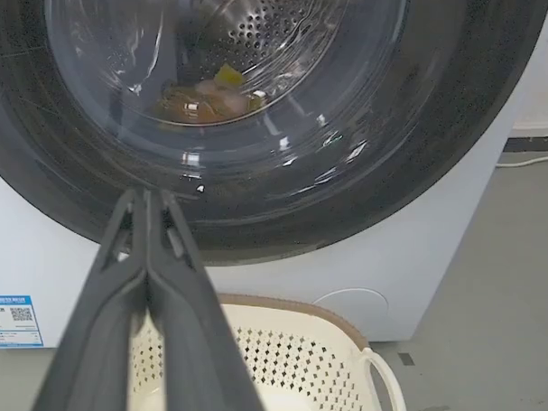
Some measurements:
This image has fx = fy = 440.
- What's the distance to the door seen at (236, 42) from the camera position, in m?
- ~0.432m.
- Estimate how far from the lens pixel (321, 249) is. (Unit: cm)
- ~56.5cm.
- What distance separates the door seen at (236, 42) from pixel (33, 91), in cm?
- ~20.3cm.
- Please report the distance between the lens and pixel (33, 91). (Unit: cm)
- ~35.4cm.
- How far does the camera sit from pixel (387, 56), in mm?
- ~440mm.
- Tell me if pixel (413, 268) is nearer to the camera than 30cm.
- Nope.
